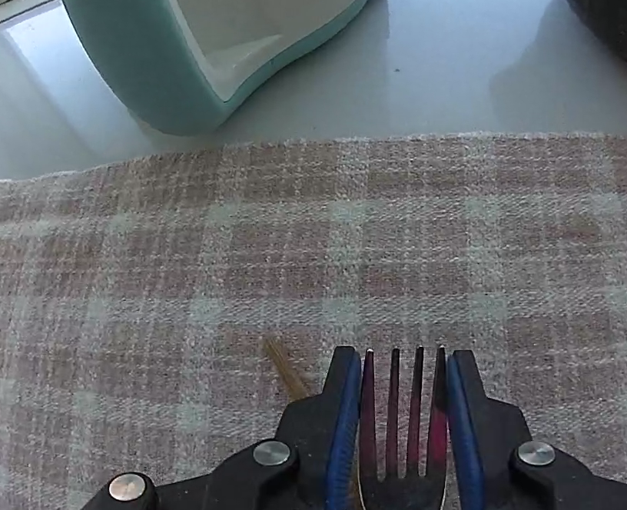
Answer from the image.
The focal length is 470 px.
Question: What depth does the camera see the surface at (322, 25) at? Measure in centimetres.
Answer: 19.9 cm

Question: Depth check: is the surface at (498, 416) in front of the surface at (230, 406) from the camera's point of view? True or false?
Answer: True

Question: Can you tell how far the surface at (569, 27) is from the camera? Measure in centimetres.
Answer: 19.6 cm

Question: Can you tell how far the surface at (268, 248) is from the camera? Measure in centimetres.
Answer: 17.0 cm

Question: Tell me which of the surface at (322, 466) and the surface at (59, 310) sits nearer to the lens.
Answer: The surface at (322, 466)

